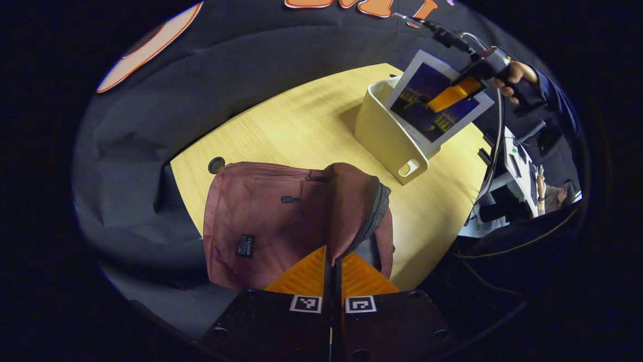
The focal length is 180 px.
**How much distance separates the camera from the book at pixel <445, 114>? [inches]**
Around 9.5 inches.

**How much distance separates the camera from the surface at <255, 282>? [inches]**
Around 9.9 inches.

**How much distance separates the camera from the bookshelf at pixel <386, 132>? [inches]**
Around 14.0 inches.

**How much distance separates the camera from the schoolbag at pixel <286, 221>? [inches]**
Around 12.5 inches.

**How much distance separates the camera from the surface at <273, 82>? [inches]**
Around 16.5 inches.

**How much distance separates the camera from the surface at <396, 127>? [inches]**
Around 12.6 inches.

